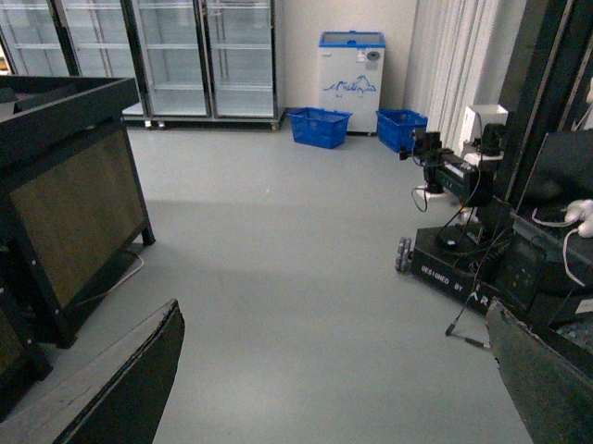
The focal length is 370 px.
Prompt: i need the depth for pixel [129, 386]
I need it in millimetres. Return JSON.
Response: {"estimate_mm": 73}

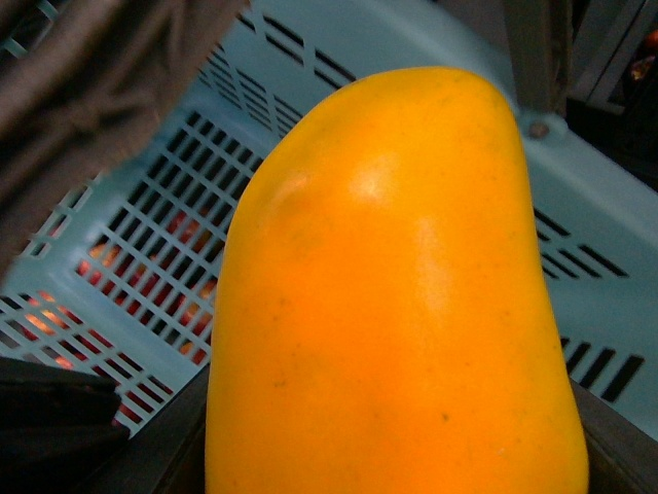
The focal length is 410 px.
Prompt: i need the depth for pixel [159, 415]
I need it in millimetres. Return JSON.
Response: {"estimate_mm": 70}

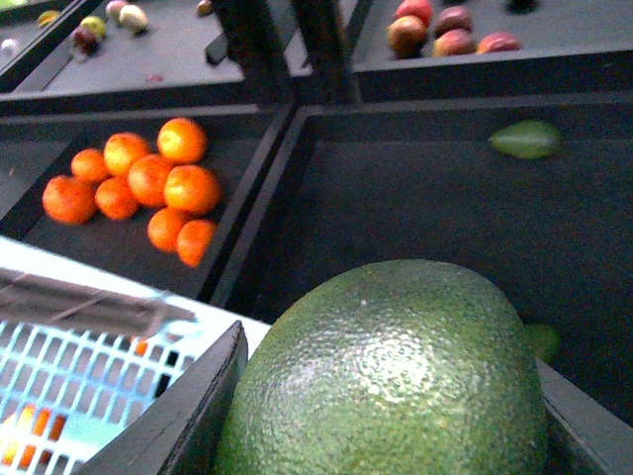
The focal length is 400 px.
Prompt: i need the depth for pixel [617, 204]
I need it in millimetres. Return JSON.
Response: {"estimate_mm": 534}

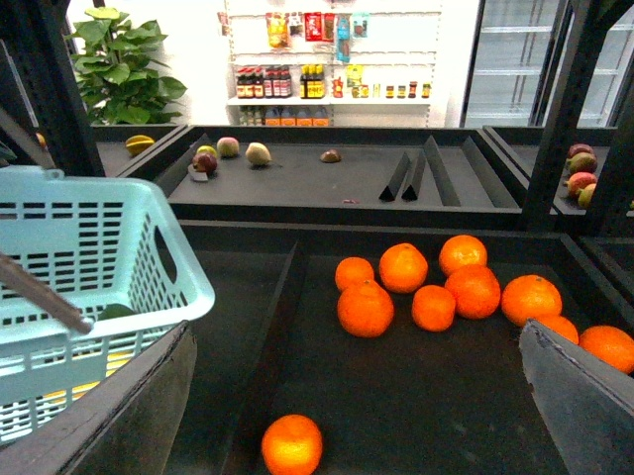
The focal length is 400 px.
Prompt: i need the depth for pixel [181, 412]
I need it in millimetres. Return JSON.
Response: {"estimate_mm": 91}

